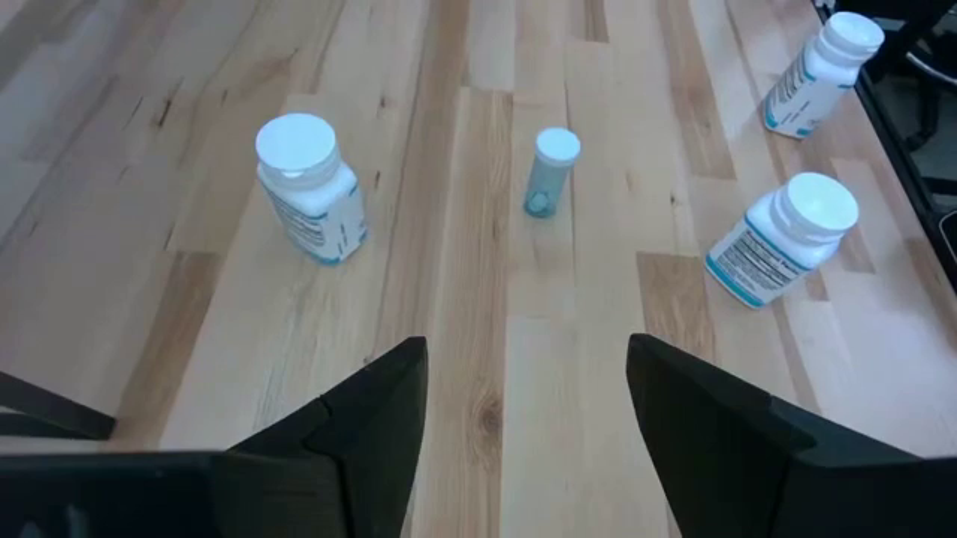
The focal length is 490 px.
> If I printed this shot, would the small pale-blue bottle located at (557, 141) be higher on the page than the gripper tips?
Yes.
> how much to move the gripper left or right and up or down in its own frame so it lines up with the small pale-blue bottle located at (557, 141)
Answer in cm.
The gripper should go 3.3 cm right and 3.1 cm up.
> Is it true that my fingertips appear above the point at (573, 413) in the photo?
Yes.
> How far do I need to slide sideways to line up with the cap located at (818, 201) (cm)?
I'd say 16.9 cm right.
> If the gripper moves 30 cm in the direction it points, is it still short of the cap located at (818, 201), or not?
No
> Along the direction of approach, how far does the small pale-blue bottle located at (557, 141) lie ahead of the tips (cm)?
About 20.2 cm, forward only.
